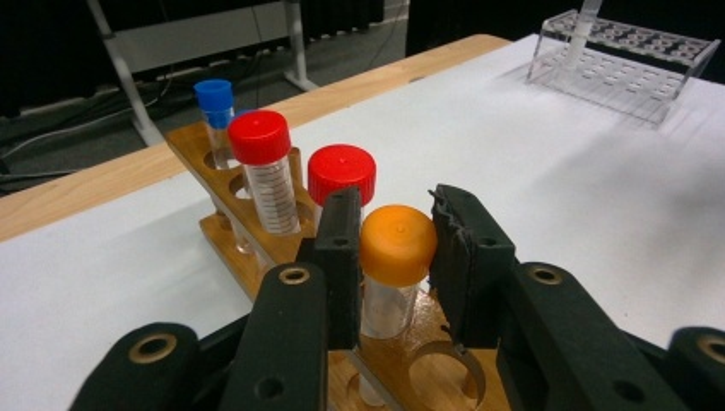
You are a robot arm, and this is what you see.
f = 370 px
> What's the depth of the wooden tube rack at (257, 249) in this frame? Answer in centimetres. Format: JSON
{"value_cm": 15.6}
> please estimate depth for the blue-capped tube at (214, 98)
Answer in centimetres. Format: JSON
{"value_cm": 17.2}
> Which is closer: the surface at (105, 59), the surface at (76, 209)? Format: JSON
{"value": "surface at (76, 209)"}
> I need the depth offset of the surface at (218, 40) relative to the surface at (40, 288), please. Answer in centimetres. Format: JSON
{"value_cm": 133.5}
> what is distance of the surface at (573, 64) to the camera
Answer in centimetres. Format: JSON
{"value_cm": 42.7}
> What's the camera's distance to the surface at (154, 86)? Answer in centimetres. Format: JSON
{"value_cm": 182.2}
> what is distance of the surface at (29, 298) to the camera
Answer in centimetres. Format: JSON
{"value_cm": 22.9}
